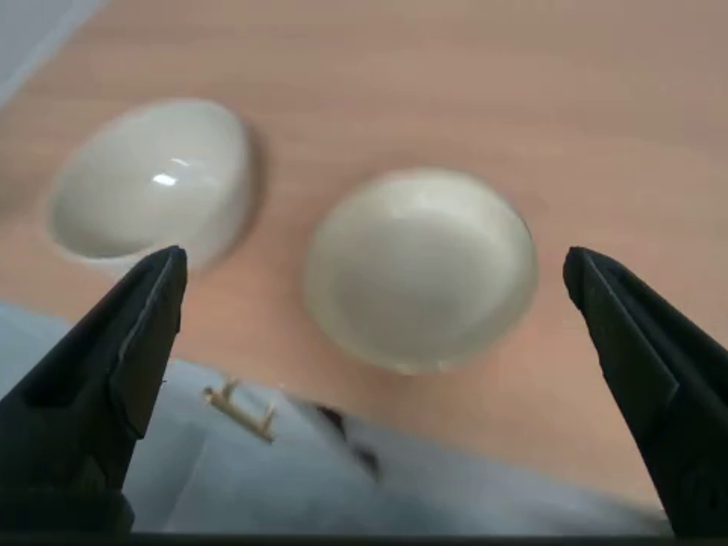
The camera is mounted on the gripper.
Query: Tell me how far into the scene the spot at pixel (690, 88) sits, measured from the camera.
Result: around 36.0 centimetres
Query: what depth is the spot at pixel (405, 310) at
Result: around 32.1 centimetres
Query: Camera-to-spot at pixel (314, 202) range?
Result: around 38.5 centimetres
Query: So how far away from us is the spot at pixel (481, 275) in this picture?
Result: around 32.2 centimetres
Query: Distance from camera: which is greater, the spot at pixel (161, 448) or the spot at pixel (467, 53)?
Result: the spot at pixel (161, 448)
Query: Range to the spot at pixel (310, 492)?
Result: around 102.4 centimetres
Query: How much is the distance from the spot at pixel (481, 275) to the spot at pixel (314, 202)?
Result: around 14.2 centimetres
